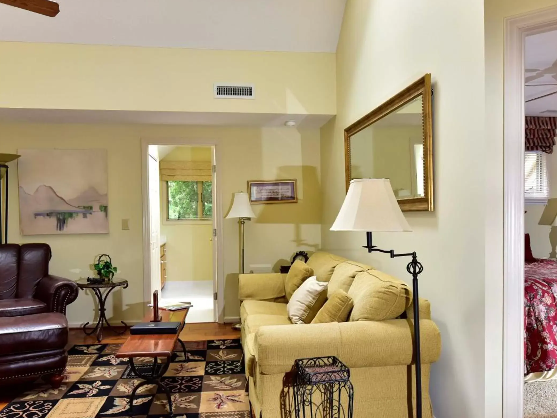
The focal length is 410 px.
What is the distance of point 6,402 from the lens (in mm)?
2548

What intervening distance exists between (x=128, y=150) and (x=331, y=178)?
2.30 meters

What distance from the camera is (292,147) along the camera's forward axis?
15.9ft

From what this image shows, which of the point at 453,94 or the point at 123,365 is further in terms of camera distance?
the point at 123,365

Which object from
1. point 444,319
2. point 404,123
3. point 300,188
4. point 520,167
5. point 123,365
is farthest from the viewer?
point 300,188

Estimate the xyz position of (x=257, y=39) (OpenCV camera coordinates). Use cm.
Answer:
(-22, -165, 406)

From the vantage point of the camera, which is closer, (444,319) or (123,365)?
(444,319)

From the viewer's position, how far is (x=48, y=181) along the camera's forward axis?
4340mm

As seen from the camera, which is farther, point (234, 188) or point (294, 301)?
point (234, 188)

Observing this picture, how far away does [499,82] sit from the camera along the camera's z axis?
6.45 feet

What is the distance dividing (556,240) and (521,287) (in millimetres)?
4418

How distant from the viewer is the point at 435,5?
245 centimetres

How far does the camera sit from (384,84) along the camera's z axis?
123 inches

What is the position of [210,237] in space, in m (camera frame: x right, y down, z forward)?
(-1.22, 0.51, 7.06)

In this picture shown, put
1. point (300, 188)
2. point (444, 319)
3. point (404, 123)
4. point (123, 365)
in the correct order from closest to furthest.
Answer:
1. point (444, 319)
2. point (404, 123)
3. point (123, 365)
4. point (300, 188)

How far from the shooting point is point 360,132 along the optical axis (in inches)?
138

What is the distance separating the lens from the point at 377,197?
210cm

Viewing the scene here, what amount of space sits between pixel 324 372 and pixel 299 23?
129 inches

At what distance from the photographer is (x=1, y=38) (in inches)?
143

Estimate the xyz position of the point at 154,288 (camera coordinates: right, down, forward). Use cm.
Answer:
(-155, 99, 489)

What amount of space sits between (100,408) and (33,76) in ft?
10.0

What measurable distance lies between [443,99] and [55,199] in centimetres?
397

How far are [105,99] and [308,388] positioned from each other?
3.23m
